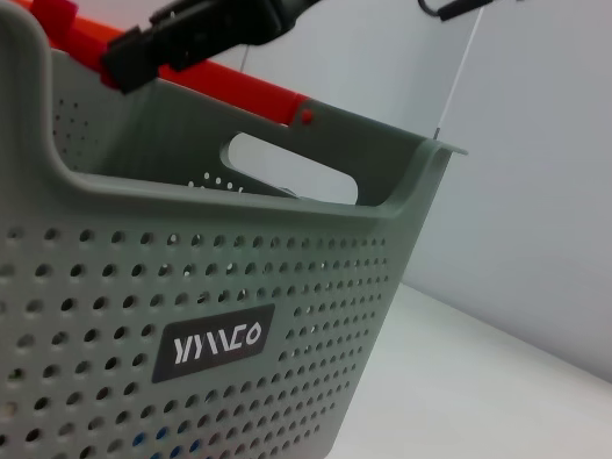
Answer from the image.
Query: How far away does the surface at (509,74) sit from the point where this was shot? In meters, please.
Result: Around 0.850 m.
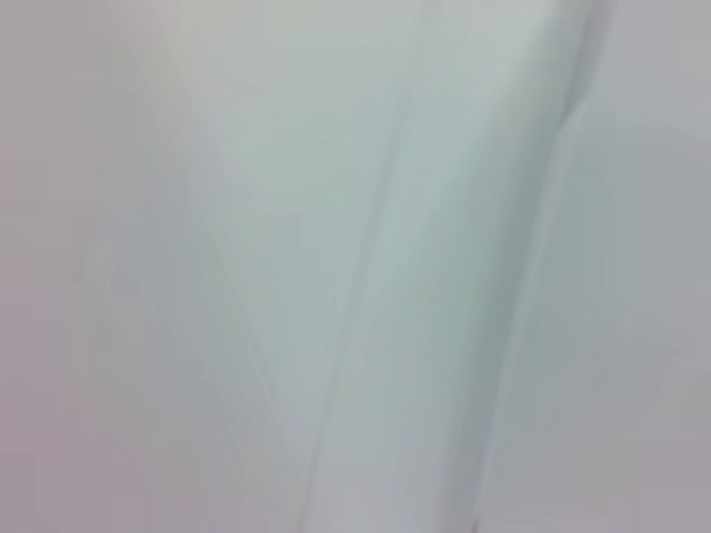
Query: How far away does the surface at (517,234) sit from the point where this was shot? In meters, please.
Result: Around 0.806 m.
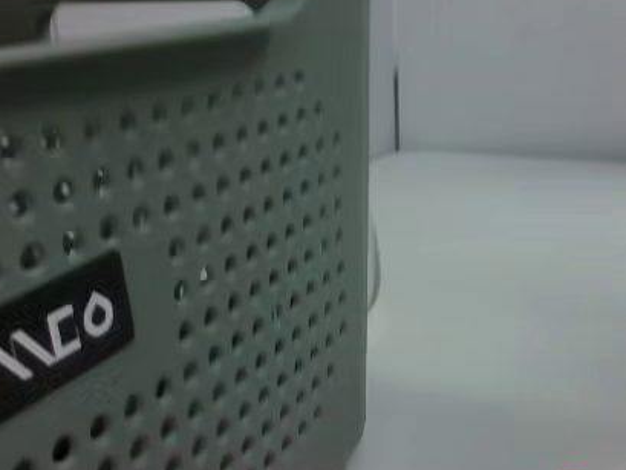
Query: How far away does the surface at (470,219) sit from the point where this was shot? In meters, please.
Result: Around 0.626 m.
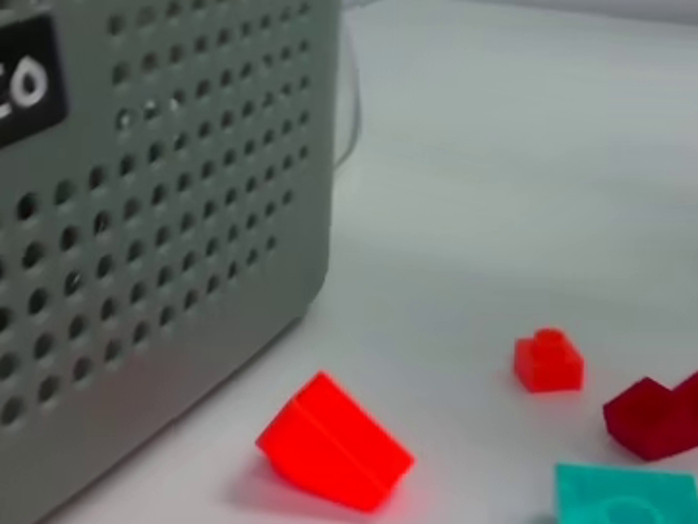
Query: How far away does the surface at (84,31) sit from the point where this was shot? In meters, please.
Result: Around 0.235 m.
